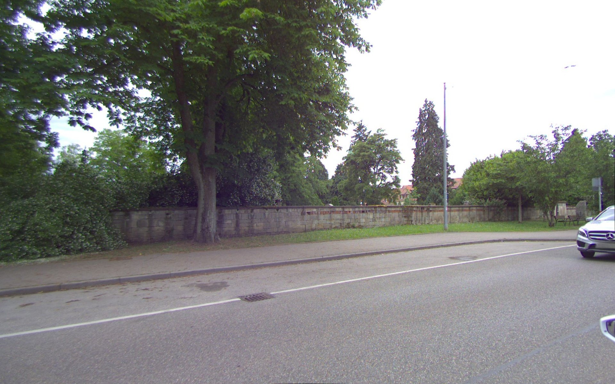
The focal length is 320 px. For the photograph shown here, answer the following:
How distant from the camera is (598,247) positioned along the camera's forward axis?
33.1 feet

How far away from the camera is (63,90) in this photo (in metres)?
6.80

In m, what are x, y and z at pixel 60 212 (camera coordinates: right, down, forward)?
(-7.20, 0.49, 9.09)

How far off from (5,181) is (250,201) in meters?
8.66

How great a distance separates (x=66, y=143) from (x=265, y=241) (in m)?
78.5

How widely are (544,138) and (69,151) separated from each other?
8479 cm

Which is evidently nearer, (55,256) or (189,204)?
(55,256)

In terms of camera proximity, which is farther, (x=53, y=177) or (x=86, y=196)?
(x=86, y=196)

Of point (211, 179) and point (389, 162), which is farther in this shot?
point (389, 162)

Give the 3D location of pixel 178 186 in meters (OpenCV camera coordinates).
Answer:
(-5.81, -0.34, 13.94)

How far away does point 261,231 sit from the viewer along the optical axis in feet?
49.5

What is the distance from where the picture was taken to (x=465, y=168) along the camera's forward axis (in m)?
31.1

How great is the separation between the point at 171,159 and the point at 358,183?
4240cm

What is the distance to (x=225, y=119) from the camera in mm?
14574

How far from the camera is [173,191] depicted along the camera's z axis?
46.2ft

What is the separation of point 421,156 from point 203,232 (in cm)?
4930

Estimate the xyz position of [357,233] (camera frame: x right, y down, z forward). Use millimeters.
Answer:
(2219, 1742, 14791)

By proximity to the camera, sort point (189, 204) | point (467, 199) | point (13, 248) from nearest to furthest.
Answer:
point (13, 248), point (189, 204), point (467, 199)

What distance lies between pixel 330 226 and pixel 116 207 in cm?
1008

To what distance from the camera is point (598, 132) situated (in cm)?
2534

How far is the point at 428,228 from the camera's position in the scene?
17007 millimetres

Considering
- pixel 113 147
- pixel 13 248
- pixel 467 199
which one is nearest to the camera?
pixel 13 248

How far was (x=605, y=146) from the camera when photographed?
2488cm
